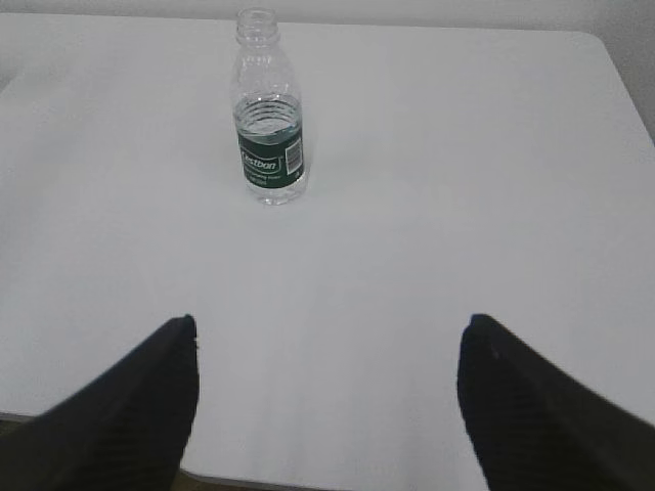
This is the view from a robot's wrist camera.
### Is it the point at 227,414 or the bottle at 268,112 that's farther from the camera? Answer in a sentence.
Of the point at 227,414 and the bottle at 268,112, the one with the larger depth is the bottle at 268,112.

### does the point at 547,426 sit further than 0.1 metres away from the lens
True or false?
false

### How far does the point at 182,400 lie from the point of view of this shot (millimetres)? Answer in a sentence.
Measured from the camera, the point at 182,400 is 107 millimetres away.

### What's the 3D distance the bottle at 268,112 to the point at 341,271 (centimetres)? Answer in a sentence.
The actual distance between the bottle at 268,112 and the point at 341,271 is close to 14.5 centimetres.

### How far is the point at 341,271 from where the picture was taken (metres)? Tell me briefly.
The point at 341,271 is at a depth of 0.427 metres.

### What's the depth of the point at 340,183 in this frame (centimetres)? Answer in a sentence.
From the lens, the point at 340,183 is about 49.7 centimetres away.

